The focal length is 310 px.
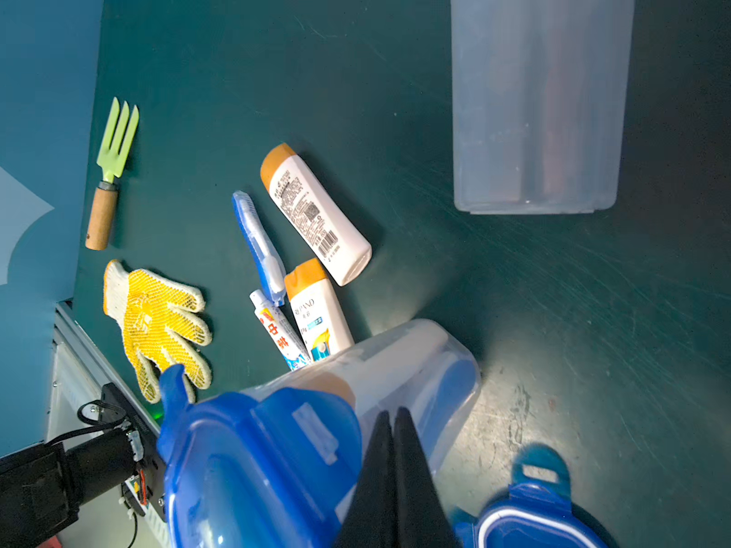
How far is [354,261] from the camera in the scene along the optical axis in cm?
22.2

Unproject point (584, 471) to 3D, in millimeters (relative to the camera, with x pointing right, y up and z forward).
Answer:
(128, -107, 176)

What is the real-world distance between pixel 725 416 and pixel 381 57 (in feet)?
0.93

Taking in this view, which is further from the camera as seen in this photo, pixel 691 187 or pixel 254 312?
pixel 254 312

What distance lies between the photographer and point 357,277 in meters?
0.25

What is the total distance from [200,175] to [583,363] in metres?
0.39

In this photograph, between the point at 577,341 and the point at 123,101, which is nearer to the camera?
the point at 577,341

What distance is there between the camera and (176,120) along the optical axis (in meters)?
0.37

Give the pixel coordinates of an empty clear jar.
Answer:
[536,109]

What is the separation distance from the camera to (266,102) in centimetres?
28.8

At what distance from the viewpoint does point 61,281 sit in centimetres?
57.5

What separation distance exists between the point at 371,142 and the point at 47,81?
523 mm

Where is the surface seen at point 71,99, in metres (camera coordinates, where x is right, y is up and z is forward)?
(-0.433, 0.242, 0.473)

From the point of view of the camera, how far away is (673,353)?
5.89 inches

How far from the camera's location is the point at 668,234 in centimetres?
14.6

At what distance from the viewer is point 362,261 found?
230mm

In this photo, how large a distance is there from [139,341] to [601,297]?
0.50 meters

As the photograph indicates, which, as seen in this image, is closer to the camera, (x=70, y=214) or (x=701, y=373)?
(x=701, y=373)
